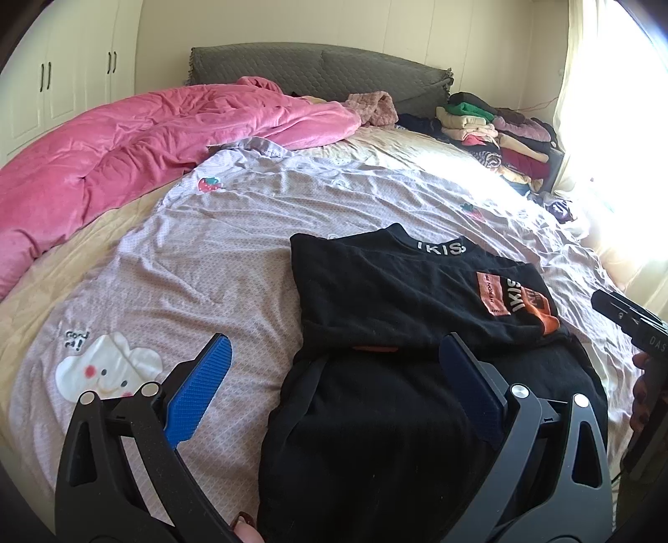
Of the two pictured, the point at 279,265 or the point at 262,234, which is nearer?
the point at 279,265

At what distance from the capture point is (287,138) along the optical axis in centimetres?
74.4

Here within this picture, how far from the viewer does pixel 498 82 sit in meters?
1.622

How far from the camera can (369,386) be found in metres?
0.184

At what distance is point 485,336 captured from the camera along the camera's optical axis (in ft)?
0.722

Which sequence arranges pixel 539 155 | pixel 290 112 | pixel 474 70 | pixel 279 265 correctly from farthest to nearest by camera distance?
pixel 474 70 → pixel 539 155 → pixel 290 112 → pixel 279 265

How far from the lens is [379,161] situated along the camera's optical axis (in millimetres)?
776

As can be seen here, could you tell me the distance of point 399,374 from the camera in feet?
0.657

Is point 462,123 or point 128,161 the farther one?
point 462,123

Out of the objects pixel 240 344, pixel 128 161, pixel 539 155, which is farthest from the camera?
pixel 539 155

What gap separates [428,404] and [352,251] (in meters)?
0.185

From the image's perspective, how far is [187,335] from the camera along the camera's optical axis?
8.13 inches

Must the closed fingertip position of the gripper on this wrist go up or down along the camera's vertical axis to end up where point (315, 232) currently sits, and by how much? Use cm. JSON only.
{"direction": "up", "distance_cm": 8.3}

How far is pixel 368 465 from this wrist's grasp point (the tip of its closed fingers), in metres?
0.101

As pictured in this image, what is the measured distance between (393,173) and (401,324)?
0.473 m

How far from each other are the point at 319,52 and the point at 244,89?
1.157m

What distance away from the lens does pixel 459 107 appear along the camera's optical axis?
141.4 centimetres

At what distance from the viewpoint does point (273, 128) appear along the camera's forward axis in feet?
2.365

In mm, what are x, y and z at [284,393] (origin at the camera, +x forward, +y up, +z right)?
(170, -92, -36)

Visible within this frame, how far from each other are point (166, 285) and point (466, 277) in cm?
36.8

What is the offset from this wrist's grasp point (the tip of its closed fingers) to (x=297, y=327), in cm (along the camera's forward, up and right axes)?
(10.5, -2.2, -3.4)

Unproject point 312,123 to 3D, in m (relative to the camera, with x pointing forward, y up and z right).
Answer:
(0.813, 0.508, -0.076)

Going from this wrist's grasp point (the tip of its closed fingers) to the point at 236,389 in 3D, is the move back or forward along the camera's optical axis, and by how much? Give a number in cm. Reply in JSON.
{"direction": "forward", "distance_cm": 4.0}

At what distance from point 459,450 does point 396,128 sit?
1769 millimetres

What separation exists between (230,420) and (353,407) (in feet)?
0.291

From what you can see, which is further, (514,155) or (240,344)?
(514,155)

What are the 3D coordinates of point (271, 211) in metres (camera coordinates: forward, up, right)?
(0.394, 0.089, -0.098)
